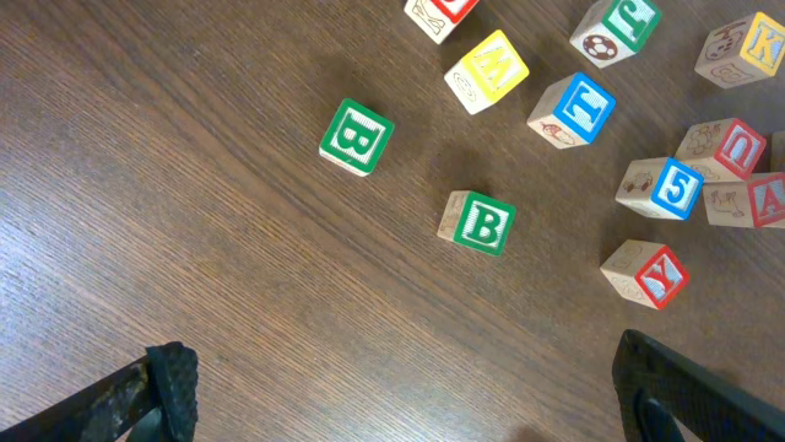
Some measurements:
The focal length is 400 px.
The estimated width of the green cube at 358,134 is 0.030m.
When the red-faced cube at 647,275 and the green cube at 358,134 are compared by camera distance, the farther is the red-faced cube.
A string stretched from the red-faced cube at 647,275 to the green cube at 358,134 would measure 0.193m.
